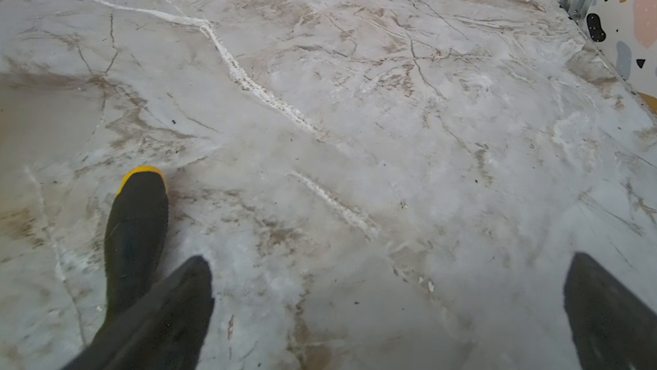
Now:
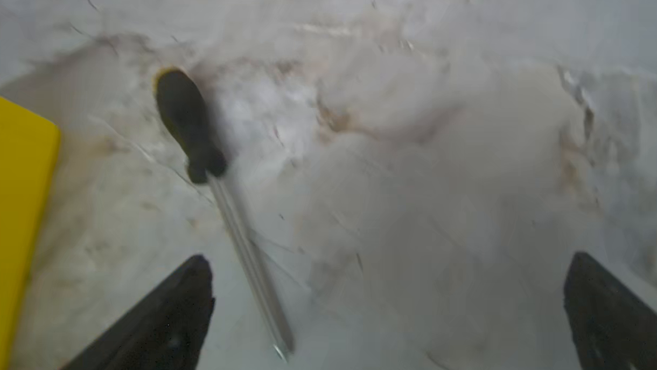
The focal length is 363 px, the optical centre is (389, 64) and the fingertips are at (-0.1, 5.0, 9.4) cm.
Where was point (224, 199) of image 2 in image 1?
out of view
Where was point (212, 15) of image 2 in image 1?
[226, 118]
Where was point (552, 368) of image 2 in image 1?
out of view
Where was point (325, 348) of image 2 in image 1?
out of view
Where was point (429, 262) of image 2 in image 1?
out of view
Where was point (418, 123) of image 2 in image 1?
out of view
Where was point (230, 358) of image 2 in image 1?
out of view
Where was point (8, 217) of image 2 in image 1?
out of view
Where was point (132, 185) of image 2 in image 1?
[13, 305]
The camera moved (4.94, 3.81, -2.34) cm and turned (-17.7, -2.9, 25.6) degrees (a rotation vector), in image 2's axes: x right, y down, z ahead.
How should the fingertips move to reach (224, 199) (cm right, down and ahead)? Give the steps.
Match in image 1: out of view, so can't triangulate
Depth ≈ 20.0 cm
Right of the camera ≈ -9.1 cm
Down from the camera ≈ 6.9 cm
Offset = (right, down, depth) - fingertips = (-9.1, 6.9, 20.0) - (-0.1, 5.0, 9.4) = (-9.0, 1.9, 10.6) cm
Between the fingers? no
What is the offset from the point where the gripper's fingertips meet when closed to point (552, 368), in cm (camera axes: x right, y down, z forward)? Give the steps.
Match in image 1: out of view, so can't triangulate
Depth ≈ 13.6 cm
Right of the camera ≈ 6.1 cm
Down from the camera ≈ 10.7 cm
Offset = (right, down, depth) - fingertips = (6.1, 10.7, 13.6) - (-0.1, 5.0, 9.4) = (6.2, 5.7, 4.2) cm
Between the fingers? no
